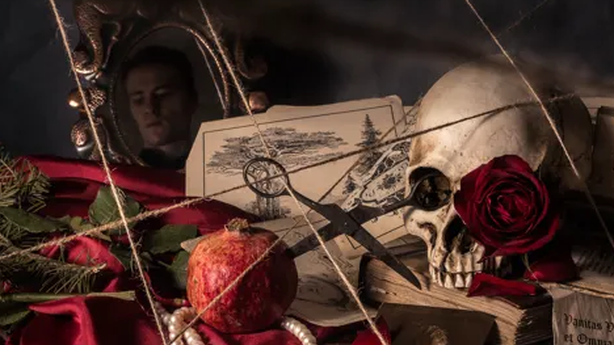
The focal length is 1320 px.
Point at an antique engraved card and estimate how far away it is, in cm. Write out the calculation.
Location: (310, 160)
Opposite edges: (189, 158), (404, 163)
Span in the image = sqrt((404 - 189)^2 + (163 - 158)^2) = 215 px
Actual span: about 19.7 cm
Distance = focal length * actual span / span in the image = 1320 * 19.7 / 215 = 120.9 cm
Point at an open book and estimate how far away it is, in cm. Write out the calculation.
Location: (436, 295)
Opposite edges: (361, 266), (551, 331)
Span in the image = sqrt((551 - 361)^2 + (331 - 266)^2) = 201 px
Actual span: about 14.4 cm
Distance = focal length * actual span / span in the image = 1320 * 14.4 / 201 = 94.6 cm
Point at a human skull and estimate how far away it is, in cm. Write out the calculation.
Location: (483, 148)
Opposite edges: (430, 274), (533, 83)
Span in the image = sqrt((533 - 430)^2 + (274 - 83)^2) = 217 px
Actual span: about 15.7 cm
Distance = focal length * actual span / span in the image = 1320 * 15.7 / 217 = 95.5 cm
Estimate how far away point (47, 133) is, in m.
1.378
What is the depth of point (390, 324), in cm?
94.1
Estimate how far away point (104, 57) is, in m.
1.281
